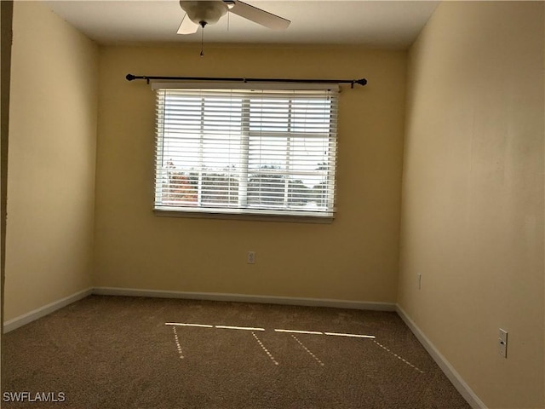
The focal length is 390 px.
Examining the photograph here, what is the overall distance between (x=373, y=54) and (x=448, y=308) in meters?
2.47

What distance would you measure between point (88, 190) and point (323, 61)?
2.62m

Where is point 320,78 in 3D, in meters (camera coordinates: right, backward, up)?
(0.47, -3.74, 1.21)

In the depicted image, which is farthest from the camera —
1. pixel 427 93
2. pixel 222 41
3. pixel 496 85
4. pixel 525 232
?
pixel 222 41

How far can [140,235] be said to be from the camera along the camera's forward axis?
12.8 ft

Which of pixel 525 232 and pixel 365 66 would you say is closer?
pixel 525 232

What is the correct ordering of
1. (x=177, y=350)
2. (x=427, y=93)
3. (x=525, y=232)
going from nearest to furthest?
(x=525, y=232) → (x=177, y=350) → (x=427, y=93)

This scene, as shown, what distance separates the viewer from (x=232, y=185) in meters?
3.80

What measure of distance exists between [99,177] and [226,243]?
1.46m

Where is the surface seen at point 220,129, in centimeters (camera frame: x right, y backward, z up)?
(-51, -381, 73)

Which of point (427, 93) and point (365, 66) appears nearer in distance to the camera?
point (427, 93)

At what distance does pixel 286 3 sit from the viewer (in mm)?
2947

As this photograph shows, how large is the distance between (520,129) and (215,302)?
2.97m

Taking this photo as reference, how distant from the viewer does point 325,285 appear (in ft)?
12.3

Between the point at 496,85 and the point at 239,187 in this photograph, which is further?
the point at 239,187

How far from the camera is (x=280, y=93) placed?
3.76m

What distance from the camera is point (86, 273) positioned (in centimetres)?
382

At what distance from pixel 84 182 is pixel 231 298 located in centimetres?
181

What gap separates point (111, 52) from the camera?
389cm

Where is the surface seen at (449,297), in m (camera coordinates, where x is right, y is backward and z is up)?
(1.09, -2.39, -0.57)

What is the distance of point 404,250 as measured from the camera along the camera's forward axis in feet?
11.5

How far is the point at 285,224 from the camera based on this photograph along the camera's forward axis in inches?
149

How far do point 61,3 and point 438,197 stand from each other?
3226 mm
